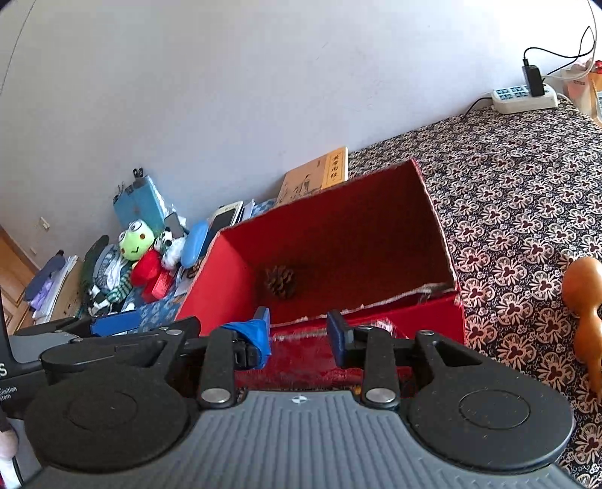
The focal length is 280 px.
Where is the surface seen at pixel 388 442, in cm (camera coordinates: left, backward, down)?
(-1.7, -4.1, 3.7)

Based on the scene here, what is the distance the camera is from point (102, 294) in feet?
2.474

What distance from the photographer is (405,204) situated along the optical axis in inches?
12.51

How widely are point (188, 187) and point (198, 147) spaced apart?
0.491ft

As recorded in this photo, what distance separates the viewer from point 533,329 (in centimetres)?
19.4

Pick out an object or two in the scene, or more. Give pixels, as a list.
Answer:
- gourd [585,301]

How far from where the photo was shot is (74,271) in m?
0.852

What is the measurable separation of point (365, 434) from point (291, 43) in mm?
674

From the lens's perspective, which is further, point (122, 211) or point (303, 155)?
point (122, 211)

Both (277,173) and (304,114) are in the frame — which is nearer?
(304,114)

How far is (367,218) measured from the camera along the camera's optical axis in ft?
1.141

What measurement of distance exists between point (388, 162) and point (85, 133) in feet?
3.207

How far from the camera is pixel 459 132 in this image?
1.607ft

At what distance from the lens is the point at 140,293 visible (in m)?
0.776

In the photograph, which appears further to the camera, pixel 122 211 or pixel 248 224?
pixel 122 211

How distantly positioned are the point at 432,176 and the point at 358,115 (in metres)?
0.268

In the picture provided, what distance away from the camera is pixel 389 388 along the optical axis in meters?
0.058

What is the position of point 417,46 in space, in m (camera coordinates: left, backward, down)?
(-0.260, -0.463, -0.439)
